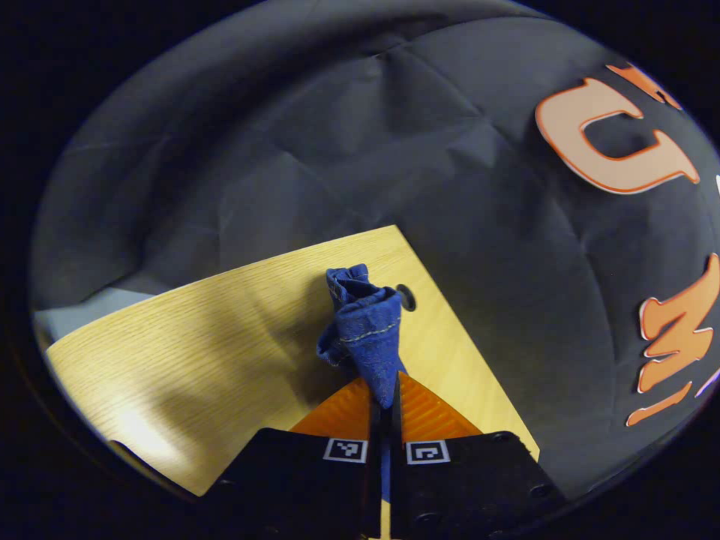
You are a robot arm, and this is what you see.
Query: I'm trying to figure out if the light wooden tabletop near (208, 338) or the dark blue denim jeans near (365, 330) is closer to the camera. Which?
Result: The dark blue denim jeans
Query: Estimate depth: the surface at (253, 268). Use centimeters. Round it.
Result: 23 centimeters
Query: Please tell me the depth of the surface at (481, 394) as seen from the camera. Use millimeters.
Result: 459 millimeters
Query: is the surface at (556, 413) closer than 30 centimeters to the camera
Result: No
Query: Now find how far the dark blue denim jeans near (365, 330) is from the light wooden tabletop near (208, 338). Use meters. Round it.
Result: 0.14 meters
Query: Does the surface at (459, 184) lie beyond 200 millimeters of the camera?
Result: Yes
